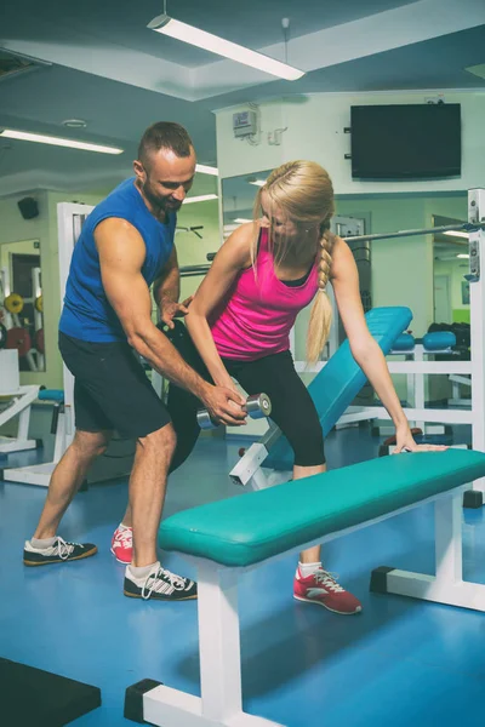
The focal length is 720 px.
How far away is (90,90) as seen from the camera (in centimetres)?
625

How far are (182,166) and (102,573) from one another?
1.43 metres

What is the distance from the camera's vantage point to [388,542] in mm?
2799

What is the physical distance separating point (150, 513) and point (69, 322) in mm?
681

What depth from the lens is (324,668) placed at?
174 centimetres

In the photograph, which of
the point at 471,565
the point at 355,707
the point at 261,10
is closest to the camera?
the point at 355,707

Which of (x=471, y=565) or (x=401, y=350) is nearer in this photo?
(x=471, y=565)

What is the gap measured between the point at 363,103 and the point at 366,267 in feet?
5.05

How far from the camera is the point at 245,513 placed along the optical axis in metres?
1.45

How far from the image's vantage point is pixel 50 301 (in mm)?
9906

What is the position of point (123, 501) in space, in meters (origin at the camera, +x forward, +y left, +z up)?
(3.69, 0.61, -0.71)

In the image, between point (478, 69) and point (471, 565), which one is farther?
point (478, 69)

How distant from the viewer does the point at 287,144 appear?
6.34m

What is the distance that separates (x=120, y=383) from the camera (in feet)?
7.38

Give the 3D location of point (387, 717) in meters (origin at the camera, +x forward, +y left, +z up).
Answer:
(1.50, -0.30, -0.74)

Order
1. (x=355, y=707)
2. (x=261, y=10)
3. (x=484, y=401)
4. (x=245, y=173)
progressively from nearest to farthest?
(x=355, y=707) < (x=484, y=401) < (x=261, y=10) < (x=245, y=173)

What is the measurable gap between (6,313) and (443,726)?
29.3 ft

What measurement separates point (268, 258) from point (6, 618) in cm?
132

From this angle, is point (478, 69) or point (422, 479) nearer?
point (422, 479)

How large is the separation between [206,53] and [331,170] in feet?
4.81

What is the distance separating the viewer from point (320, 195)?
1.88 metres

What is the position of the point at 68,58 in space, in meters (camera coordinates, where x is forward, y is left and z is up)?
(5.59, 1.36, 2.38)

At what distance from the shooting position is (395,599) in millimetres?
2199
